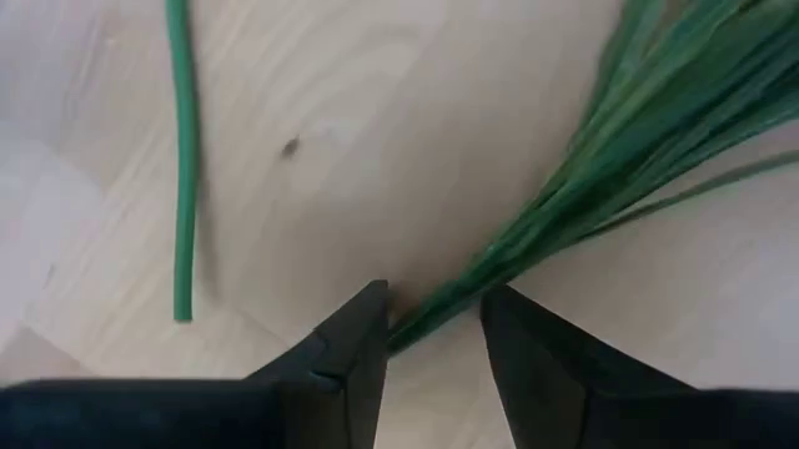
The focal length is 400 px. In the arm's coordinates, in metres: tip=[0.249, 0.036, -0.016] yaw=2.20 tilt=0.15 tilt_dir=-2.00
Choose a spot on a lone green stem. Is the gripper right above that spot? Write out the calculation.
Lone green stem: pixel (185, 164)
Where the gripper would land: (439, 294)
Offset right in the picture ≈ -0.065 m
Offset up in the picture ≈ 0.035 m
Picture right, in the arm's axes = (cos(yaw), sin(yaw)) = (cos(2.20), sin(2.20)) = (-0.589, 0.808)
Picture up, in the arm's axes = (-sin(yaw), cos(yaw)) = (-0.808, -0.589)
Move = offset right * picture right + offset up * picture up = -0.065 * (-0.589, 0.808) + 0.035 * (-0.808, -0.589) = (0.010, -0.073) m
Target = tip + move = (0.249, 0.036) + (0.010, -0.073) = (0.259, -0.037) m
Length of the move = sqrt(0.010^2 + (-0.073)^2) = 0.074 m
Lined up (within 0.02 m)? 0.074 >= 0.02, so no
